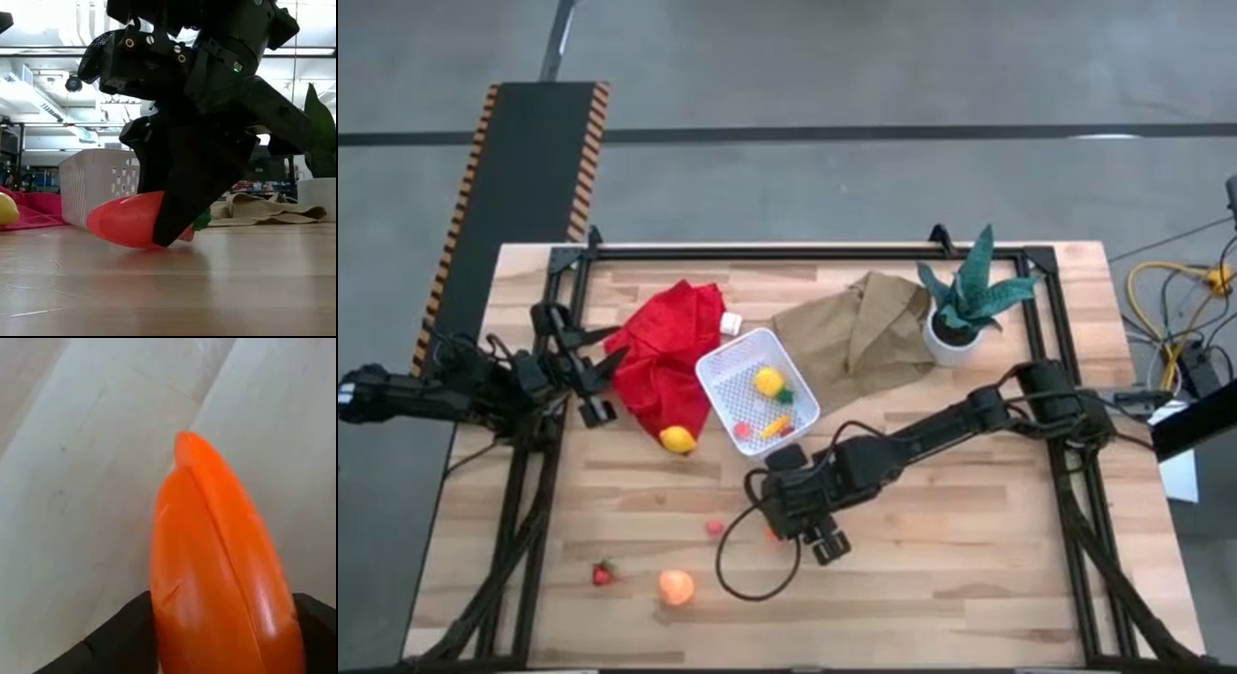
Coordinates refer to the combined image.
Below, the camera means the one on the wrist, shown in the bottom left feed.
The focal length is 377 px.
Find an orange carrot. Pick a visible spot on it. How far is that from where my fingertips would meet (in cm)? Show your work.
Where the fingertips would meet: pixel (235, 609), depth ≈ 10.9 cm
Orange carrot: pixel (218, 580), depth ≈ 8.1 cm
Forward = object depth - fingertip depth = 8.1 - 10.9 = -2.8 cm
Right of the fingertips ≈ -0.6 cm
Down from the fingertips ≈ -1.1 cm
Distance = sqrt(forward^2 + right^2 + down^2) = sqrt((-2.8)^2 + (-0.6)^2 + (-1.1)^2) = 3.1 cm
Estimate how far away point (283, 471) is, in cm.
12.1
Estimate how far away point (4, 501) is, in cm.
11.3
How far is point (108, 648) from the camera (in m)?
0.073
